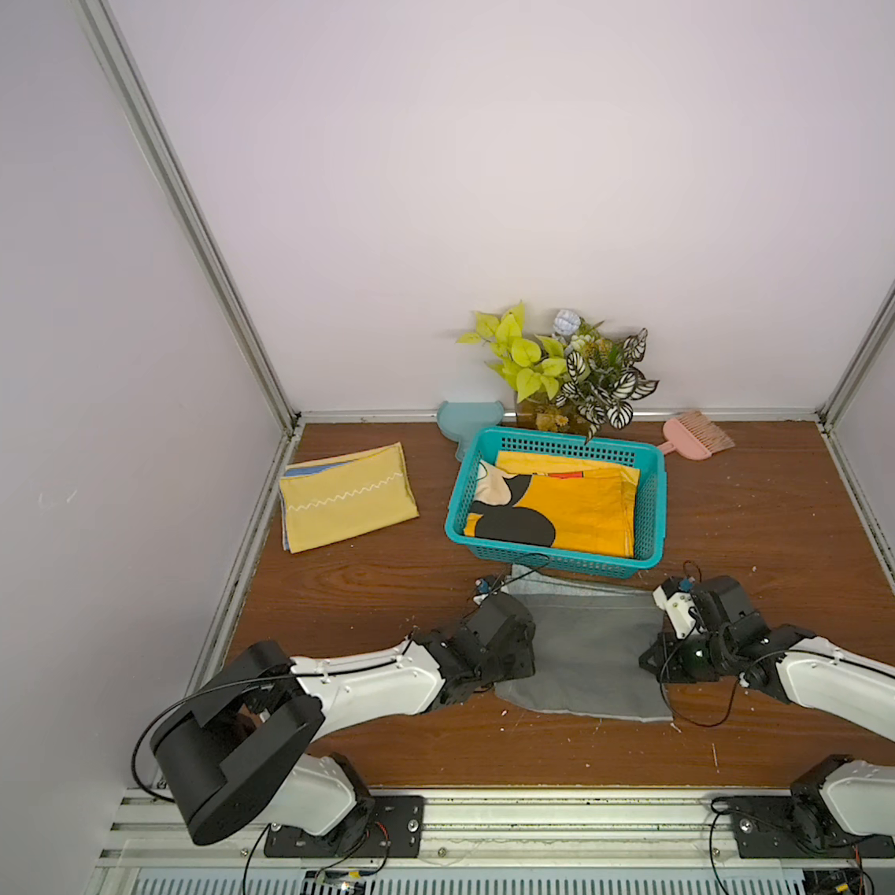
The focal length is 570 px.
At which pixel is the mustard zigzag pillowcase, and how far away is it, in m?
(366, 490), 1.100 m
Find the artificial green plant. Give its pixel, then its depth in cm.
(577, 378), 94.3 cm
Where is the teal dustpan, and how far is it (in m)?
(460, 421), 1.222 m
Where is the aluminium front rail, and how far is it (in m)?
(683, 826), 0.764 m
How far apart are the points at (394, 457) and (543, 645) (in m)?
0.484
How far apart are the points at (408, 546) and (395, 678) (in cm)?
48.5
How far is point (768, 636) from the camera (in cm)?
67.3
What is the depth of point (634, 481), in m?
1.065
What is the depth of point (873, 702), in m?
0.518
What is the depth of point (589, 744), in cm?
81.6
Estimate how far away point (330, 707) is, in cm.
47.7
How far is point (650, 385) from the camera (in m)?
0.981
